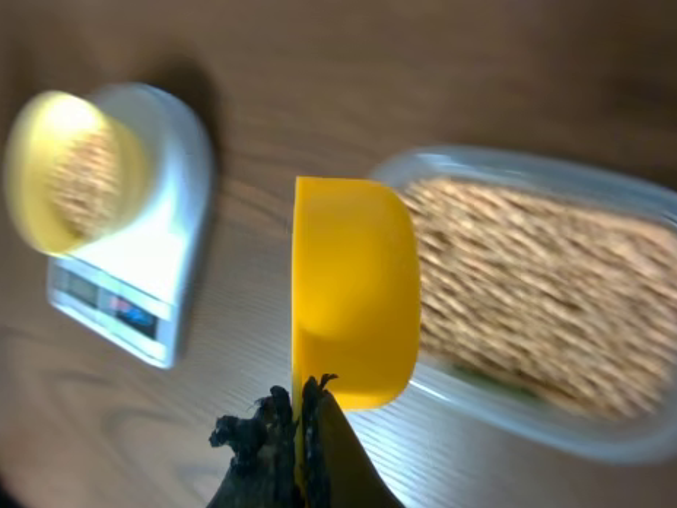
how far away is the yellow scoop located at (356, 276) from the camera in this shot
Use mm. 115 millimeters, roughly.
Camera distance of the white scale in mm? Approximately 409 millimeters.
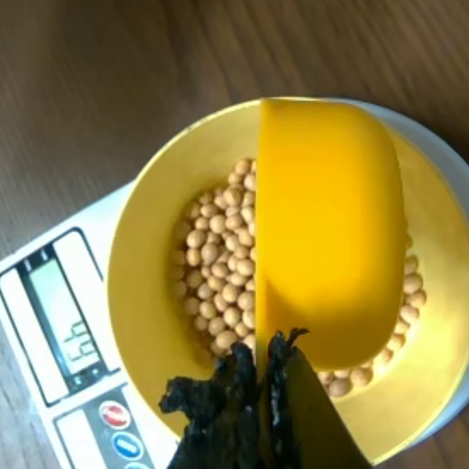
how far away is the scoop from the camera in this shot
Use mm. 117 millimeters, roughly.
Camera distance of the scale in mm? Approximately 245 millimeters.
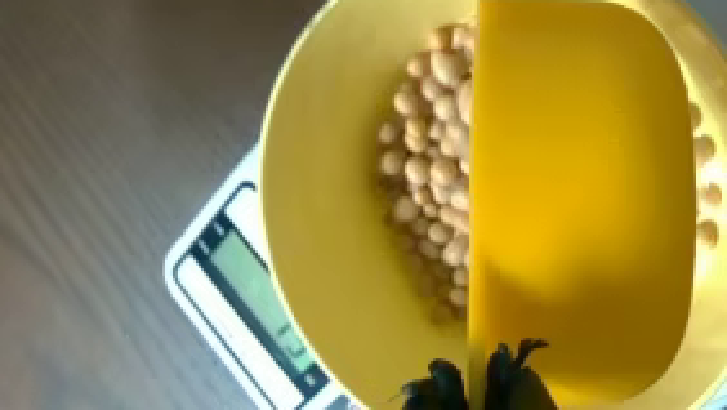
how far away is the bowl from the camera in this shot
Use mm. 216 millimeters, roughly.
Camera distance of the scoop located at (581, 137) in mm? Approximately 118 millimeters.
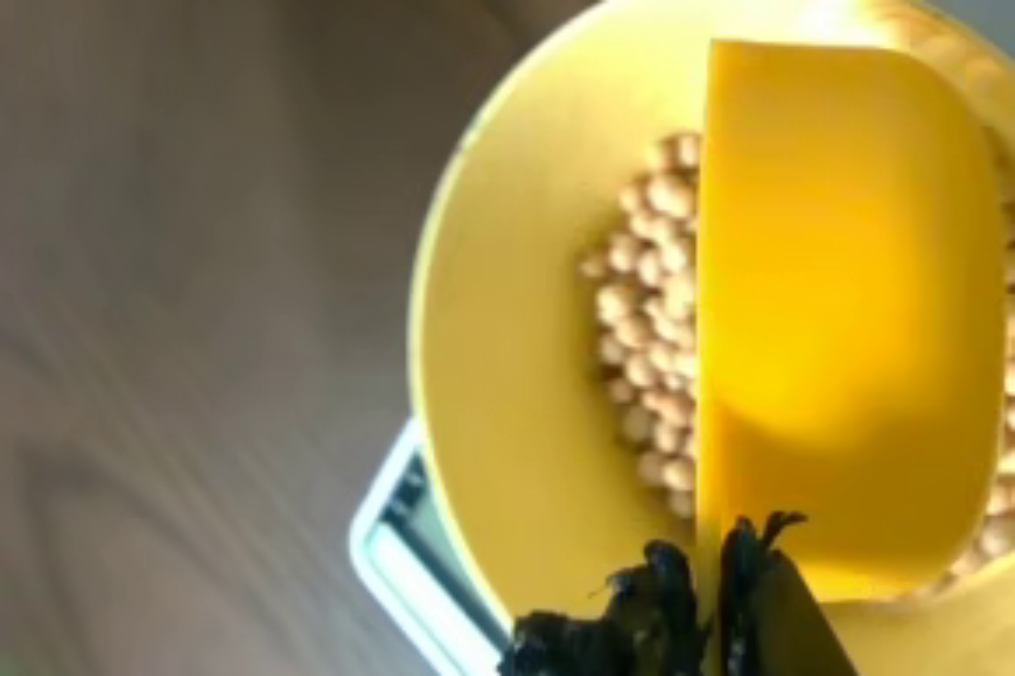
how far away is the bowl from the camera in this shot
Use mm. 200 millimeters, roughly.
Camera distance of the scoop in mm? Approximately 118 millimeters.
